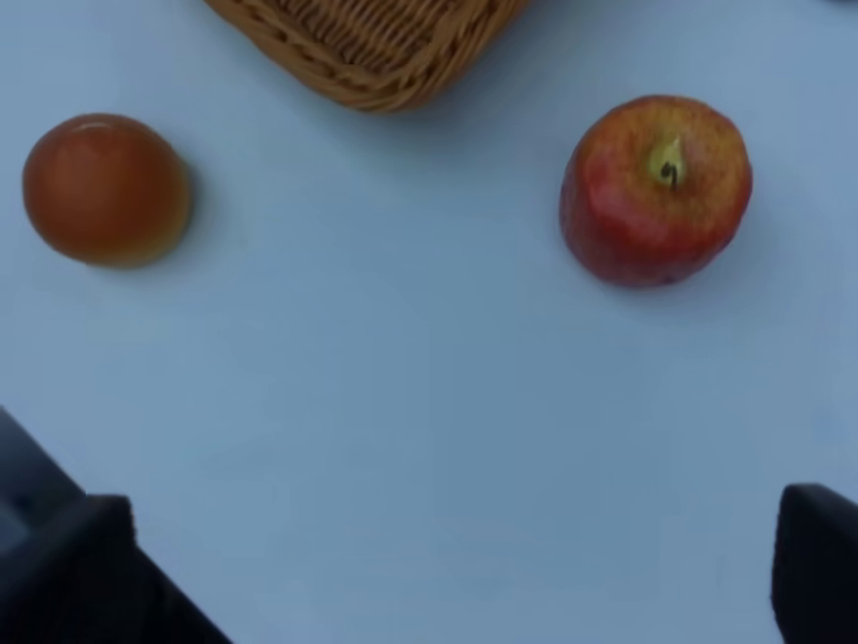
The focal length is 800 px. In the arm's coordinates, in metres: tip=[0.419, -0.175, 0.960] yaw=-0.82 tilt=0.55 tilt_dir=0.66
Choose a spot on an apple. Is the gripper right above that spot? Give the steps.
Apple: pixel (657, 188)
Where the gripper would land: (407, 484)
Offset right in the picture ≈ 0.094 m
Offset up in the picture ≈ 0.112 m
Picture right, in the arm's axes = (cos(yaw), sin(yaw)) = (cos(-0.82), sin(-0.82)) = (0.682, -0.731)
Picture up, in the arm's axes = (-sin(yaw), cos(yaw)) = (0.731, 0.682)
Move = offset right · picture right + offset up · picture up = 0.094 · (0.682, -0.731) + 0.112 · (0.731, 0.682) = (0.146, 0.008) m
Target = tip + move = (0.419, -0.175) + (0.146, 0.008) = (0.565, -0.167) m
Distance to move = √(0.146² + 0.008²) = 0.146 m
Lined up (within 0.02 m)? 0.146 ≥ 0.02, so no
